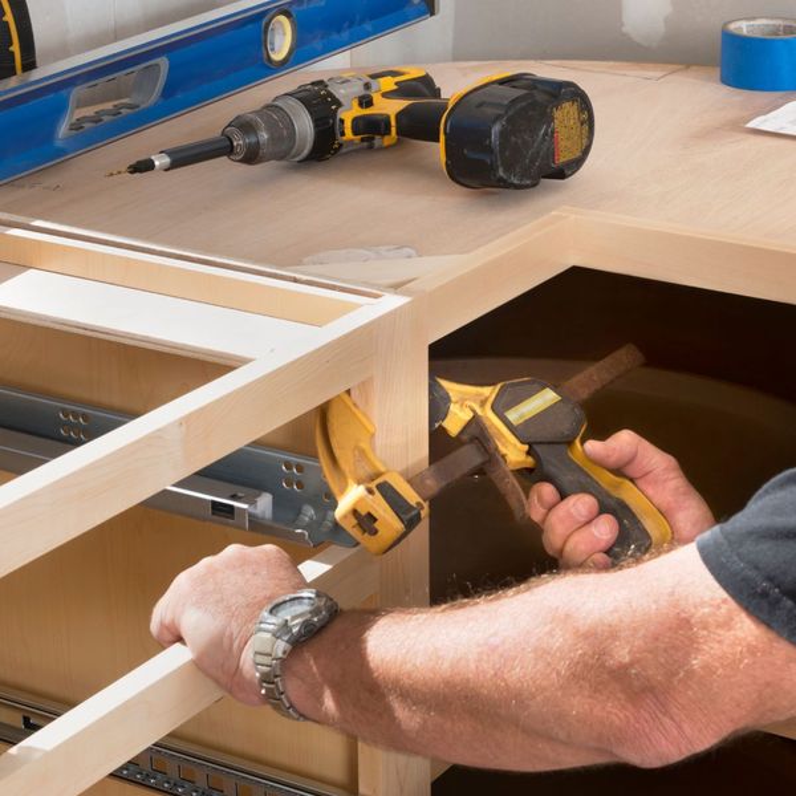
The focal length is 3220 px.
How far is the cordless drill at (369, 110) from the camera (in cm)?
225.6
